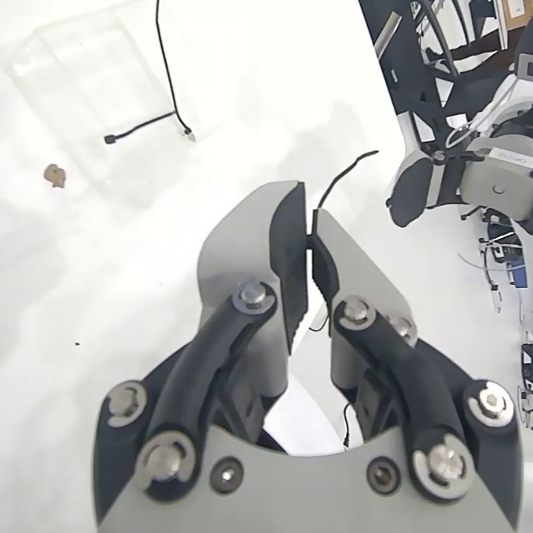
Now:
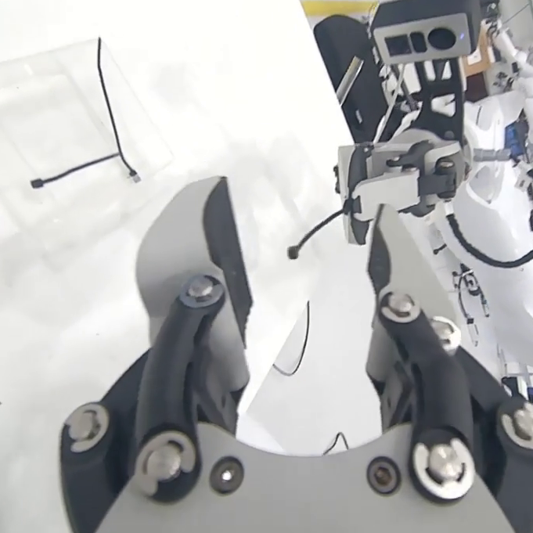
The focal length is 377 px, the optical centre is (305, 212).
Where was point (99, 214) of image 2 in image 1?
[158, 171]
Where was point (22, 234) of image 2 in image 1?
[91, 188]
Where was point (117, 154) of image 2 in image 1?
[173, 112]
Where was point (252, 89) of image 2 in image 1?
[296, 45]
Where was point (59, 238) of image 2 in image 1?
[123, 193]
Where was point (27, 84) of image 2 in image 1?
[87, 39]
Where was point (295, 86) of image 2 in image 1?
[338, 42]
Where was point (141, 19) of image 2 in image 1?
out of view
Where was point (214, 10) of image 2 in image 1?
out of view
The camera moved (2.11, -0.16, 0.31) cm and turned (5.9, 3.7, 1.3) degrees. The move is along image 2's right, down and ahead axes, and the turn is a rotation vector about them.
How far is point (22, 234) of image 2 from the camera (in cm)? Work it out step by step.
In image 1: (91, 188)
Lens distortion: too large to triangulate
Estimated depth ≈ 21.5 cm
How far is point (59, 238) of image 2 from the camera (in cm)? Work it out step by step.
In image 1: (123, 193)
Lens distortion: too large to triangulate
Estimated depth ≈ 23.3 cm
